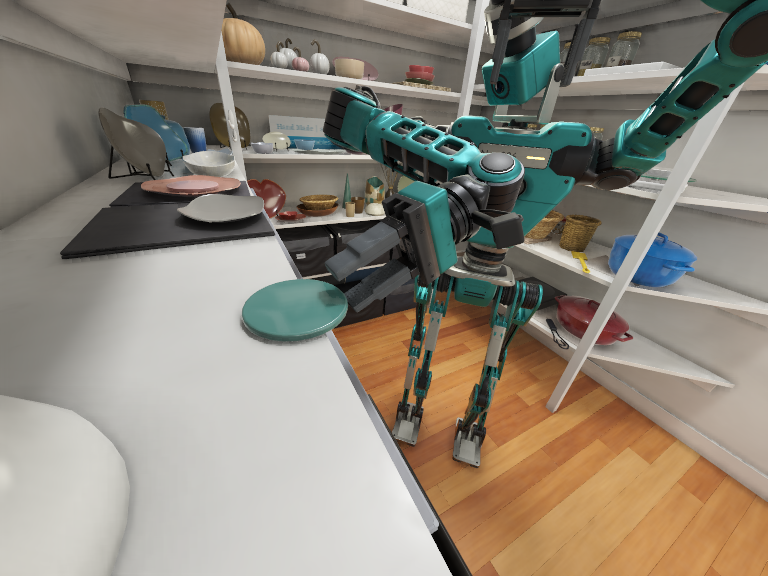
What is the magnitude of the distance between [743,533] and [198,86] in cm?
287.5

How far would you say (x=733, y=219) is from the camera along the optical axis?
1.116 meters

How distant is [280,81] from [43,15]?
1.002 metres

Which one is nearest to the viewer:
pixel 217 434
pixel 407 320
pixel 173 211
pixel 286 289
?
pixel 217 434

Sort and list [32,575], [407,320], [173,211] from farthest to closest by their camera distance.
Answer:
[407,320], [173,211], [32,575]

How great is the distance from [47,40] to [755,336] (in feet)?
7.610

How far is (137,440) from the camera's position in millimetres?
158

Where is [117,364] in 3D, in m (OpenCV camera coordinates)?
(-0.190, 0.054, 0.203)

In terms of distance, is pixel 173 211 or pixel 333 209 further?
pixel 333 209

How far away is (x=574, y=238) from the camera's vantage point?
1389 millimetres

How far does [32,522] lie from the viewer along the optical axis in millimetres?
96

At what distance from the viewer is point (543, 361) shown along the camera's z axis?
1.805 m

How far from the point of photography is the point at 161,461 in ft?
0.491

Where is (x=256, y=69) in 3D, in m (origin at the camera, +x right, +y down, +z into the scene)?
(-0.503, -0.862, 1.124)

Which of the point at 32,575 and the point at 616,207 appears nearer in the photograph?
the point at 32,575

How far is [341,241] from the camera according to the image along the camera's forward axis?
1647mm

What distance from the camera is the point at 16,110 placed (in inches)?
18.59

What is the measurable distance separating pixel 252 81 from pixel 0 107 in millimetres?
1186

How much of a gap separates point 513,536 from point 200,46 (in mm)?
1813

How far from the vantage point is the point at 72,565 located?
99 millimetres

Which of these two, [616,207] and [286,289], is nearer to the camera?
[286,289]

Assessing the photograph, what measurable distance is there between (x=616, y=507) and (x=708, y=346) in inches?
31.44

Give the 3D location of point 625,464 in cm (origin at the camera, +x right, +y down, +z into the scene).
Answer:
(107.5, 78.6, 126.8)
